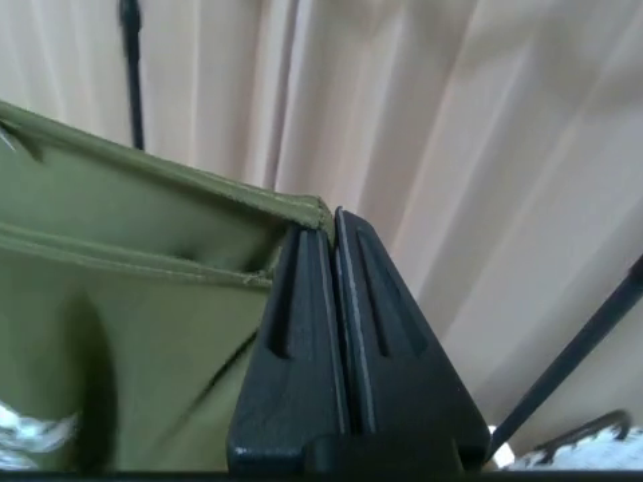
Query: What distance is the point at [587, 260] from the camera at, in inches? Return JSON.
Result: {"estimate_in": 28.6}
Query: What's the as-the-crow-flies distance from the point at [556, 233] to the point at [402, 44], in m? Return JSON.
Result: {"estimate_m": 0.384}
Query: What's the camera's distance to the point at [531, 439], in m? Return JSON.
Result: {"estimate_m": 0.787}
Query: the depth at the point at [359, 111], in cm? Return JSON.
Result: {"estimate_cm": 76.7}
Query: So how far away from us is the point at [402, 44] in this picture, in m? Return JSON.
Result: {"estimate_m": 0.664}
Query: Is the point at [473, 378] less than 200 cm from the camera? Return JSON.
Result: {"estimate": true}
